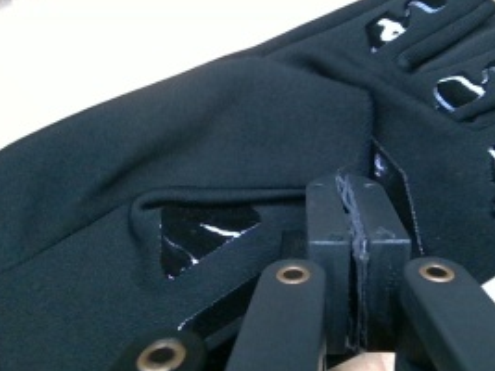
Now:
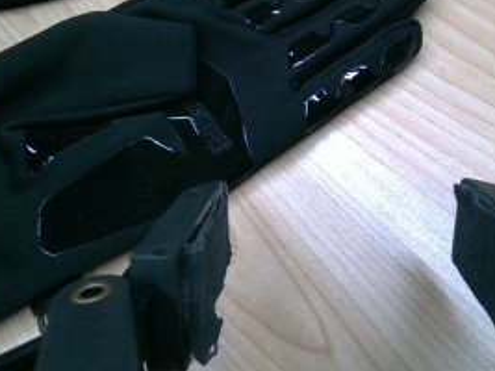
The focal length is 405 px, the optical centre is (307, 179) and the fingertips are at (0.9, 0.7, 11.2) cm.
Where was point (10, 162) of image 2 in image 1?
[142, 250]
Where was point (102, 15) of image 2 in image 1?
[259, 65]
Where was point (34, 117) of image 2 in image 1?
[172, 194]
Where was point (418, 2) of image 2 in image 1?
out of view
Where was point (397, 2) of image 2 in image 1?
out of view
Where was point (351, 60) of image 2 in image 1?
out of view
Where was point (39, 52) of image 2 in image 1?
[183, 110]
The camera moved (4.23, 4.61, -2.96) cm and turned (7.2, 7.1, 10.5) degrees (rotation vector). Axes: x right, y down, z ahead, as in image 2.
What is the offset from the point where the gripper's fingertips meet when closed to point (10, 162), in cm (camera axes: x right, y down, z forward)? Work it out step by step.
Match in image 1: (142, 250)
Lens distortion: small
Without the rotation = (142, 250) rotated by (-7.2, -7.1, -10.5) degrees = (95, 347)
Parallax in y = 347 - 162 = 185 px
Pixels from centre = 347 - 179 = 168 px
Depth = (focal length * move down - pixels from centre * move ahead) / parallax = (405 * 4.61 - 168 * (-2.96)) / 185 = (1867.05 - (-497.28)) / 185 = 2364.33 / 185 = 12.8 cm
Right of the camera = (x - centre x) * depth / focal length = (10 - 307) * 12.8 / 405 = -9.4 cm
Down from the camera = (y - centre y) * depth / focal length = (162 - 179) * 12.8 / 405 = -0.5 cm
Offset = (right, down, depth) - fingertips = (-9.4, -0.5, 12.8) - (0.9, 0.7, 11.2) = (-10.3, -1.2, 1.6) cm
If I closed now, would that point be between the fingertips? no
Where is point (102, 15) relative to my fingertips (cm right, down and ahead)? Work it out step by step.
Match in image 1: (259, 65)
Lens distortion: small
Without the rotation = (259, 65) rotated by (-7.2, -7.1, -10.5) degrees = (194, 131)
Parallax in y = 131 - 15 = 116 px
Pixels from centre = 131 - 179 = -48 px
Depth = (focal length * move down - pixels from centre * move ahead) / parallax = (405 * 4.61 - (-48) * (-2.96)) / 116 = (1867.05 - 142.08) / 116 = 1724.97 / 116 = 14.9 cm
Right of the camera = (x - centre x) * depth / focal length = (102 - 307) * 14.9 / 405 = -7.5 cm
Down from the camera = (y - centre y) * depth / focal length = (15 - 179) * 14.9 / 405 = -6.0 cm
Offset = (right, down, depth) - fingertips = (-7.5, -6.0, 14.9) - (0.9, 0.7, 11.2) = (-8.4, -6.7, 3.7) cm
If I closed now, would that point be between the fingertips? no
